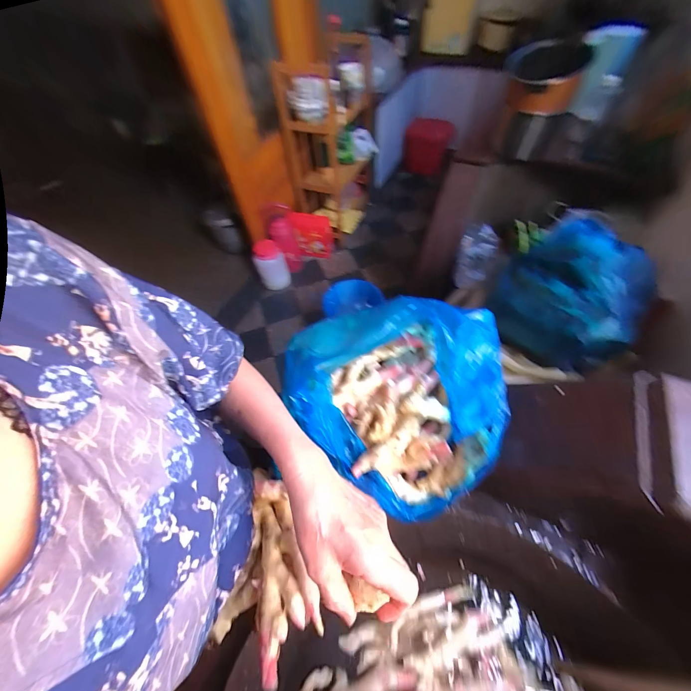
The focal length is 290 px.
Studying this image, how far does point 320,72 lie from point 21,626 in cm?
243.4

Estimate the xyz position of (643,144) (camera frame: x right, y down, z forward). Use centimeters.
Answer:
(104.4, -70.2, 101.6)

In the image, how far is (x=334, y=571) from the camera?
23.6 centimetres

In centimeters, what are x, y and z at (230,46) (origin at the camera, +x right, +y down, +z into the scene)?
(-49.7, -129.5, 125.6)

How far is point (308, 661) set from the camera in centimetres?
43.1

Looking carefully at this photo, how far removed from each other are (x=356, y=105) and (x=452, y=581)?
8.545ft

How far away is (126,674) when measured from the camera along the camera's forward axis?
17.1 cm

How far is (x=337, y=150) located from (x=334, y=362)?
2206mm

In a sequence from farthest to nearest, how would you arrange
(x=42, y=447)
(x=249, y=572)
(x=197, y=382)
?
1. (x=249, y=572)
2. (x=197, y=382)
3. (x=42, y=447)

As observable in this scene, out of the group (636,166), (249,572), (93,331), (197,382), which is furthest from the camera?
(636,166)

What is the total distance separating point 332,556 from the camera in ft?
0.772

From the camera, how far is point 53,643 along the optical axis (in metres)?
0.157

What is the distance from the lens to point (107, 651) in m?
0.169

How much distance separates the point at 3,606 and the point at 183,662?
140mm

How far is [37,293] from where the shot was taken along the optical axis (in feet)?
0.612

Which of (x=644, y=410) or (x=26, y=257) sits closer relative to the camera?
(x=26, y=257)

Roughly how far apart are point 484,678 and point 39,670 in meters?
0.530

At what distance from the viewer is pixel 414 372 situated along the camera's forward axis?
1.535 feet

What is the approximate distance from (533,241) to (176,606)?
989mm

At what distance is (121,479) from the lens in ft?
0.643

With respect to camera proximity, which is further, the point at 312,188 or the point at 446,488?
the point at 312,188

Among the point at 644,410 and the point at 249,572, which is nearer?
the point at 644,410

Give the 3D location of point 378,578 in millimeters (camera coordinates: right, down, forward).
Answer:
(26, 182, 227)
